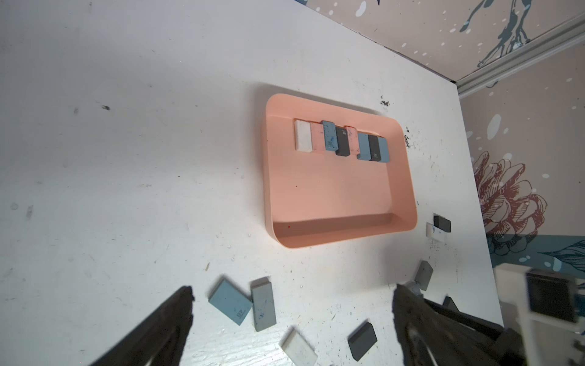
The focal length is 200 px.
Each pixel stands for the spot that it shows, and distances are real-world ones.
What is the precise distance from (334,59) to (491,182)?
1.860 ft

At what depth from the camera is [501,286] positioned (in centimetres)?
19.1

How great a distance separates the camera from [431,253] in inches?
16.45

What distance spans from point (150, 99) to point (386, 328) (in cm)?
45.2

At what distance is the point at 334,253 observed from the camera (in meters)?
0.312

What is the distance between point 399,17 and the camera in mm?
450

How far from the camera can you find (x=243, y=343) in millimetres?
233

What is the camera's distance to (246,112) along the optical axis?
288 mm

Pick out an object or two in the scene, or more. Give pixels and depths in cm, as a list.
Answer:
- black eraser (442, 223): 43.8 cm
- light blue eraser (230, 300): 22.6 cm
- dark grey eraser (362, 340): 29.4 cm
- white eraser (299, 349): 25.0 cm

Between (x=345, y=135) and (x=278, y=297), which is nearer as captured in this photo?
(x=278, y=297)

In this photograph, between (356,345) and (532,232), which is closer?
(356,345)

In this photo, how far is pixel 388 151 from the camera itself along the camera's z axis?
1.310ft

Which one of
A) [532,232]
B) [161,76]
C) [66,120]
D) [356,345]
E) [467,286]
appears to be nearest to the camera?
[66,120]

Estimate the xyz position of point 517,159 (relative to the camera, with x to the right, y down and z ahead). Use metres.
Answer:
(0.589, -0.048, 0.534)

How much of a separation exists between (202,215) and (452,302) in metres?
0.492

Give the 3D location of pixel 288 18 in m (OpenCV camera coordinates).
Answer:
(-0.004, -0.263, 0.359)

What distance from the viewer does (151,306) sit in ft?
0.665
